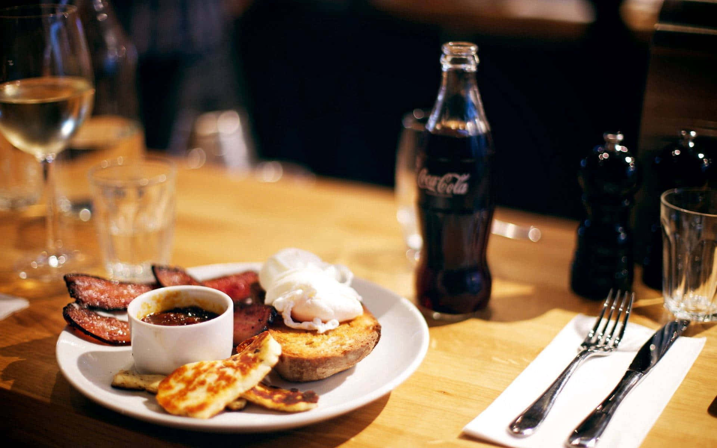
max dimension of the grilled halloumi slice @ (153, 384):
9 centimeters.
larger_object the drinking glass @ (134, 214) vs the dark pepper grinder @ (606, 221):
The dark pepper grinder.
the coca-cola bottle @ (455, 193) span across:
6 centimeters.
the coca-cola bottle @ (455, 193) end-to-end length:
21 centimeters.
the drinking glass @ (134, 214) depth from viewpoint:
83 centimeters.
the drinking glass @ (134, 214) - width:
7 centimeters.
